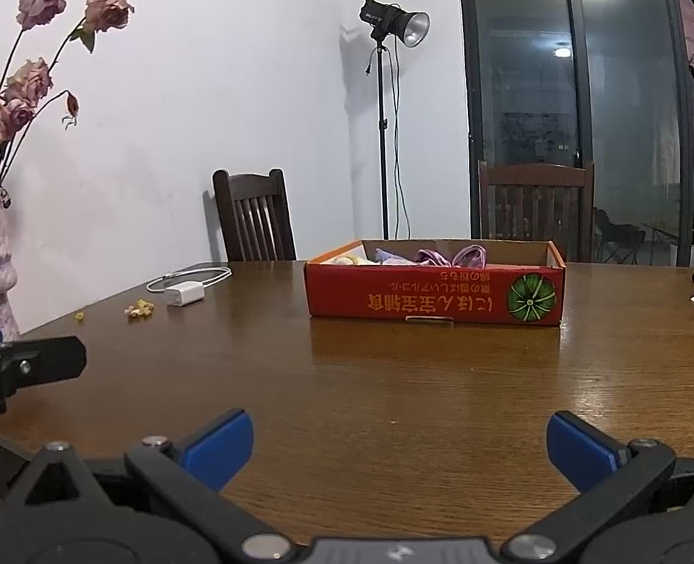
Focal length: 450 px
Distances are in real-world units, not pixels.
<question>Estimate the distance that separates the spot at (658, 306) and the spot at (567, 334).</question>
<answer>0.197 m</answer>
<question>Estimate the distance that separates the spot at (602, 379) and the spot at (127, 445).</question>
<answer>0.402 m</answer>
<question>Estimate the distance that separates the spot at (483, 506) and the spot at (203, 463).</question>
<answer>0.180 m</answer>
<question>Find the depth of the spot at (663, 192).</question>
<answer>1.882 m</answer>
